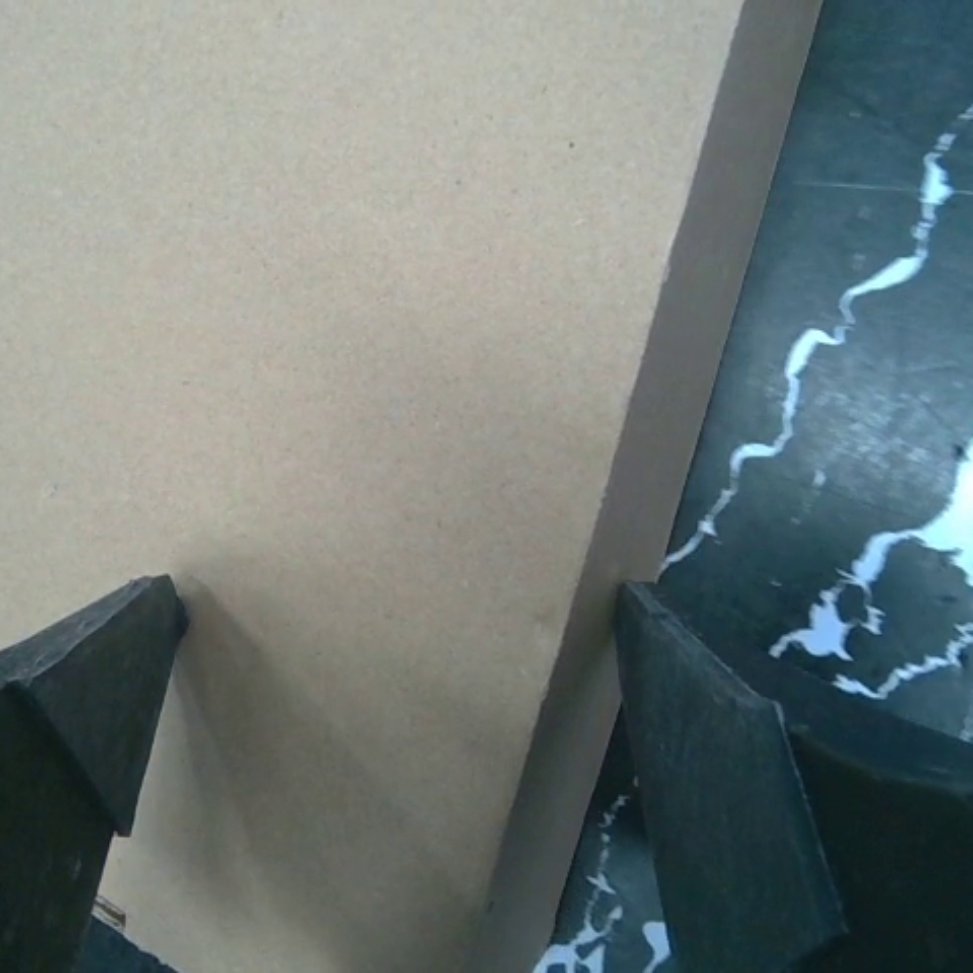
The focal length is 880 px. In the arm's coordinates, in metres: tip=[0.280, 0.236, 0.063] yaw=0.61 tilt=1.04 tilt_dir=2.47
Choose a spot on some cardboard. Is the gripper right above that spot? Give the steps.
Cardboard: pixel (294, 258)
Spot straight below the gripper: (391, 599)
Offset right in the image ≈ -0.008 m
Offset up in the image ≈ 0.056 m
Image right, in the arm's axes = (cos(yaw), sin(yaw)) = (cos(0.61), sin(0.61)) = (0.820, 0.573)
Image up, in the arm's axes = (-sin(yaw), cos(yaw)) = (-0.573, 0.820)
Move = offset right · image right + offset up · image up = -0.008 · (0.820, 0.573) + 0.056 · (-0.573, 0.820) = (-0.039, 0.041) m
New position = tip + move = (0.280, 0.236) + (-0.039, 0.041) = (0.241, 0.277) m
Distance to move = √((-0.039)² + 0.041²) = 0.057 m
Lined up (within 0.02 m)? 0.057 ≥ 0.02, so no
